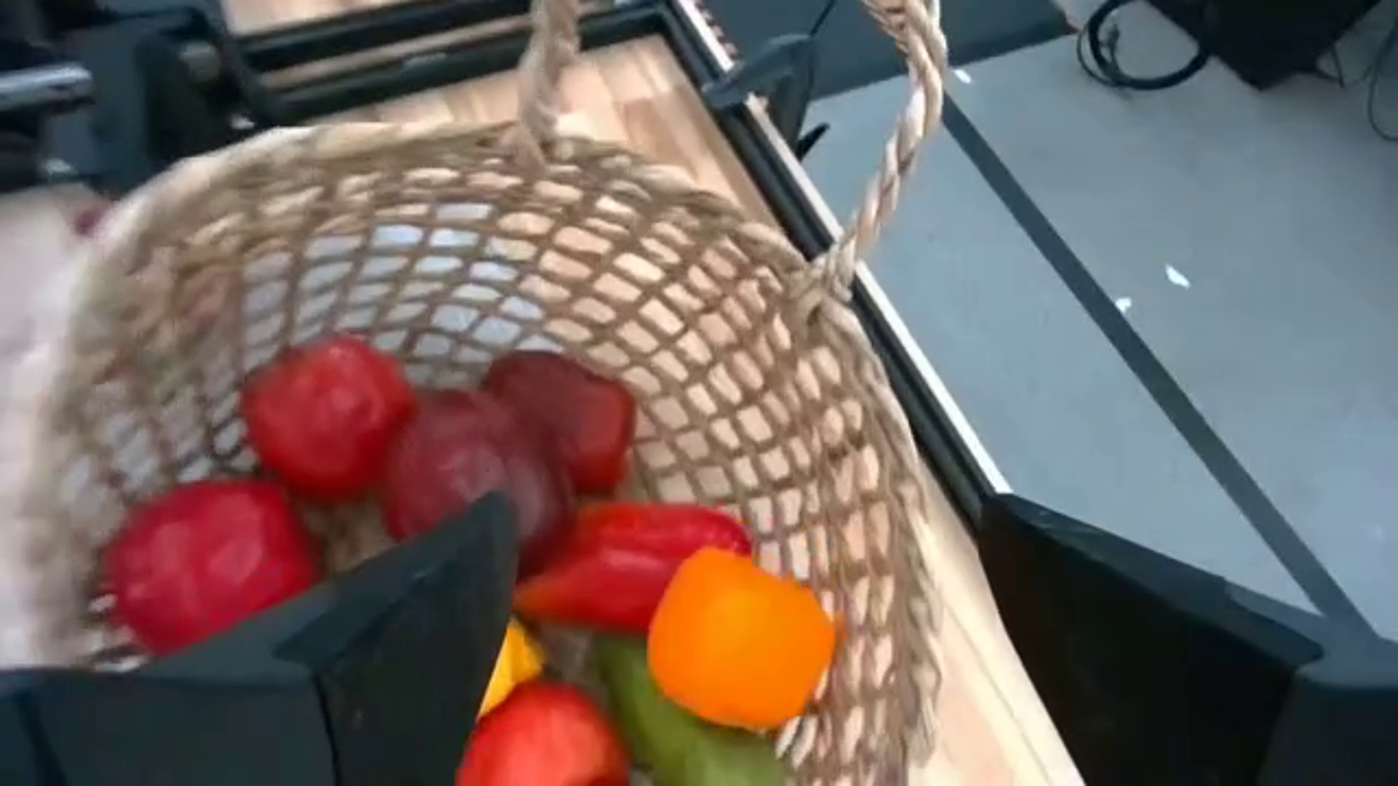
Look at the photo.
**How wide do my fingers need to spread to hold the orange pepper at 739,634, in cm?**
7.2cm

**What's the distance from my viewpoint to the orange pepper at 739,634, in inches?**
10.9in

